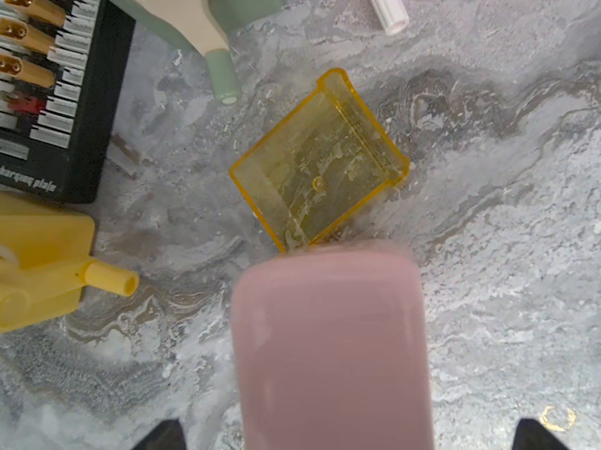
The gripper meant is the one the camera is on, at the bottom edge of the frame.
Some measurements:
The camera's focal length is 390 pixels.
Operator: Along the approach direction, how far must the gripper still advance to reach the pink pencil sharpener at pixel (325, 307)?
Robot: ~19 millimetres
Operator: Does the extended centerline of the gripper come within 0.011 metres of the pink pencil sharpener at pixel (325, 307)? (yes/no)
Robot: no
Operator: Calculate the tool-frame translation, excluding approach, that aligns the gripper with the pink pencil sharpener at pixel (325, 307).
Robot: left: 7 millimetres, up: 25 millimetres
